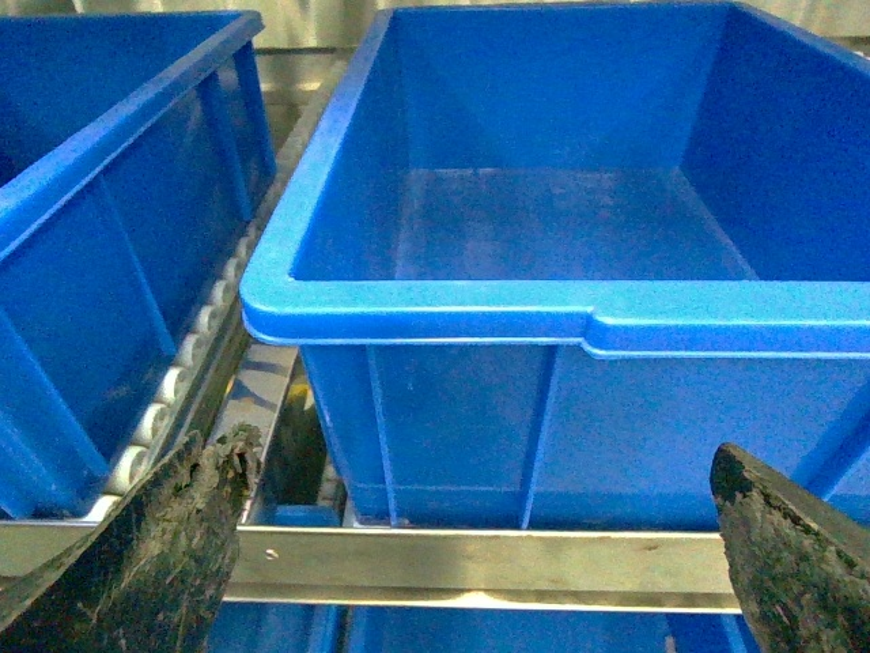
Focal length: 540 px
**What's the approach-axis offset to the metal bar @ (541, 570) from the fingertips in millimeters? Number only.**
105

**Relative to my fingertips, how far to the side is the blue box @ (487, 313) in millimeters? Number only. Count right as positive.**
+8

**Please state the horizontal and vertical adjustment that aligns the gripper's axis with the metal bar @ (541, 570). (in millimeters) Number only. Positive means right and down.**
+47, +177

**Tell me how much farther the gripper must advance to line up with the blue box @ (487, 313). (in millimeters) Number only.**
74

